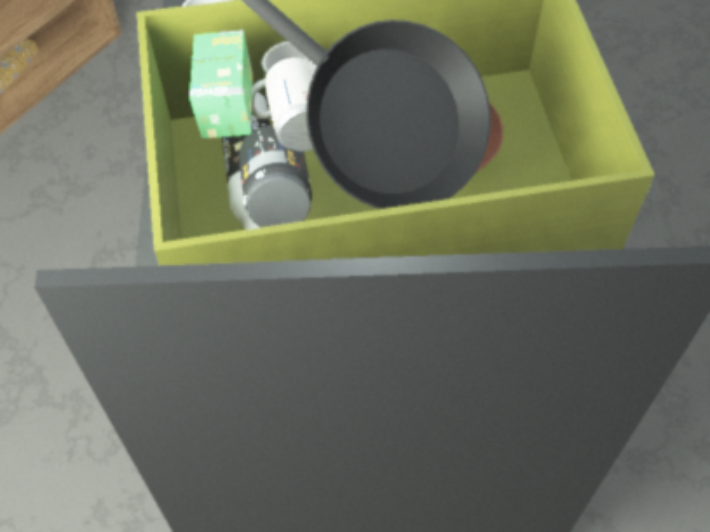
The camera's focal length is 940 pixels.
(1) Compute the depth of the box @ 222,84 in camera coordinates. Tell me briefly.
Solution: The distance from the camera to the box @ 222,84 is 1.21 meters.
(2) Compute the depth of the pan @ 386,105 in camera coordinates. Tell me briefly.
Solution: The distance from the camera to the pan @ 386,105 is 1.19 meters.
(3) Compute the depth of the can @ 290,102 in camera coordinates. Tell me briefly.
Solution: The distance from the camera to the can @ 290,102 is 1.18 meters.
